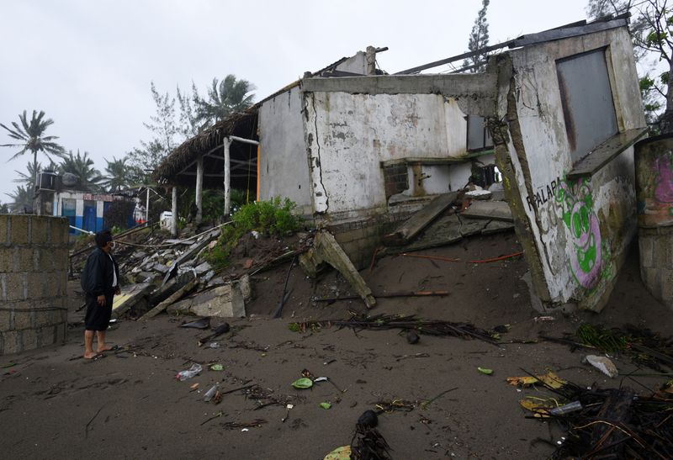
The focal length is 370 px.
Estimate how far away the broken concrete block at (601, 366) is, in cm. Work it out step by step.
Opposite edges: (586, 355), (617, 376)
Real span ≈ 31.3 cm
Apparent span = √((617 − 586)² + (376 − 355)²) = 37 px
Depth = focal length × real span ÷ apparent span = 370 × 31.3 ÷ 37 = 313.0 cm
